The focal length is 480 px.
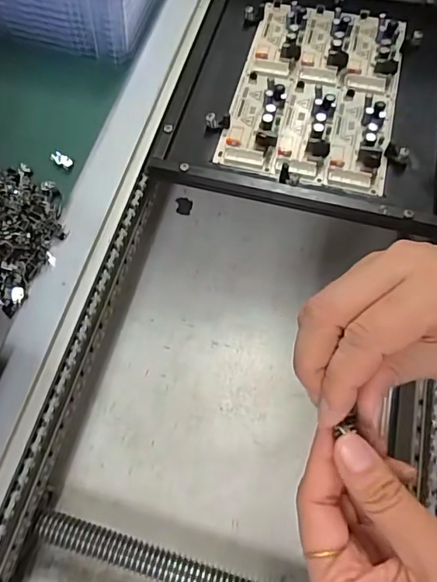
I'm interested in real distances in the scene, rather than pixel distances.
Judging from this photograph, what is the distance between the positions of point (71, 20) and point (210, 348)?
311 millimetres

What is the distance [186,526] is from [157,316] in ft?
0.573

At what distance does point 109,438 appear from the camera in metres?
0.401

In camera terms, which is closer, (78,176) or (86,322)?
(86,322)

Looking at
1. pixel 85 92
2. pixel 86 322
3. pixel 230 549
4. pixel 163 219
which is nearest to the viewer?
pixel 86 322

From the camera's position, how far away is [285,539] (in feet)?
1.233

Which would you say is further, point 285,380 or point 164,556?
point 285,380

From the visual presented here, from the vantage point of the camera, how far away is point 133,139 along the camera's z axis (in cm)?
41.0

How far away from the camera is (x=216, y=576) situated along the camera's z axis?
1.107 ft

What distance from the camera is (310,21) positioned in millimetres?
461

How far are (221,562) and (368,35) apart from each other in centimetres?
46.8

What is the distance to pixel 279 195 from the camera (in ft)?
1.213

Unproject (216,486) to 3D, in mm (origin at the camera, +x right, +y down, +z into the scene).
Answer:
(-2, 154, 391)

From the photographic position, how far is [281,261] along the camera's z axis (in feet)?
1.567

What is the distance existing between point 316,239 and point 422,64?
17.9cm

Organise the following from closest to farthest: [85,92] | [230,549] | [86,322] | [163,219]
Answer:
1. [86,322]
2. [230,549]
3. [85,92]
4. [163,219]

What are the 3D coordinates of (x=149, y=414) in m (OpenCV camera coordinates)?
(-0.059, 0.104, 0.410)

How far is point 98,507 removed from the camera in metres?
0.380

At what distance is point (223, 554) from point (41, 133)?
0.362 meters

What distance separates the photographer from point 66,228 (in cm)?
35.2

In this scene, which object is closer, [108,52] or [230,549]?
[230,549]

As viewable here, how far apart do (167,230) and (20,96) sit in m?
0.184

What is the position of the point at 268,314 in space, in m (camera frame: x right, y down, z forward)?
(0.045, 0.021, 0.454)
